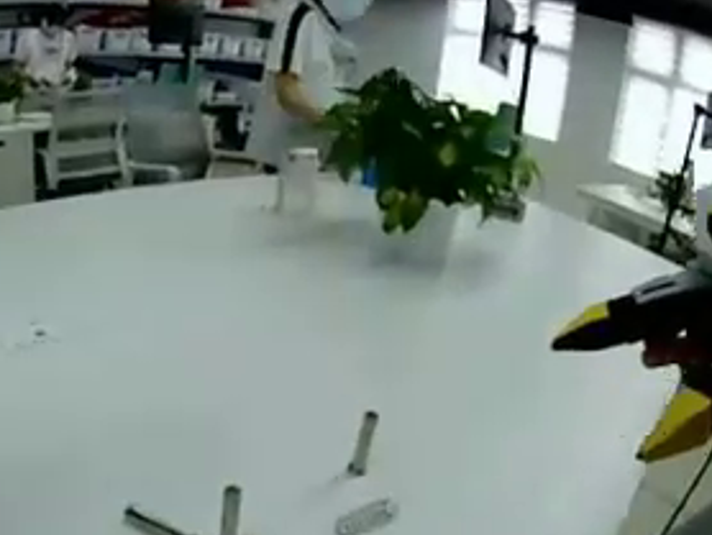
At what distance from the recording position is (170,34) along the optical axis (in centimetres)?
389.4

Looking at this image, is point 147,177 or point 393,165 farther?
point 147,177

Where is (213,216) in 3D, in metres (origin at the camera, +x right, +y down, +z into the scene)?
(-0.288, -0.110, 1.088)

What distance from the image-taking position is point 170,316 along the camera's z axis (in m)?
0.633

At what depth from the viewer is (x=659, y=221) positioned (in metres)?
2.922

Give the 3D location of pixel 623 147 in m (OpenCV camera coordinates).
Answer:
(2.758, -1.324, 4.990)

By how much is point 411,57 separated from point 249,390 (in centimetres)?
623.9

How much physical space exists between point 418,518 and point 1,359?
17.67 inches

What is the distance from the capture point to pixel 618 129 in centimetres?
500.2

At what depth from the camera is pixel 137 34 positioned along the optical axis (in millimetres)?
5088

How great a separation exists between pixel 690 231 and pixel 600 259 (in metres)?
1.940

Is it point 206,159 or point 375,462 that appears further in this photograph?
point 206,159

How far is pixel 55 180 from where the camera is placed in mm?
2700

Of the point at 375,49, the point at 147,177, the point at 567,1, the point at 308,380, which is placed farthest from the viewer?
the point at 375,49

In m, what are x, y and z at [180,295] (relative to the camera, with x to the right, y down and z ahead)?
(-0.232, 0.034, 0.693)

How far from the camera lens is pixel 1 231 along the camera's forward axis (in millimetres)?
851

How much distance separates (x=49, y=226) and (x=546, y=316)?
0.912 meters

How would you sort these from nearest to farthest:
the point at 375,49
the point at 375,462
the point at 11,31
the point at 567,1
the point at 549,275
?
1. the point at 375,462
2. the point at 549,275
3. the point at 11,31
4. the point at 567,1
5. the point at 375,49

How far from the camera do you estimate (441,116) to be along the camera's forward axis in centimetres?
87.6

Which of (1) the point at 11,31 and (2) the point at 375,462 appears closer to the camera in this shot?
(2) the point at 375,462

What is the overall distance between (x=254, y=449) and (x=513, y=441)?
265mm

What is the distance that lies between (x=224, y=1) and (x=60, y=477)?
6.605 metres

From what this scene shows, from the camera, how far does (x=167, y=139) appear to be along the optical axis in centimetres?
238.7
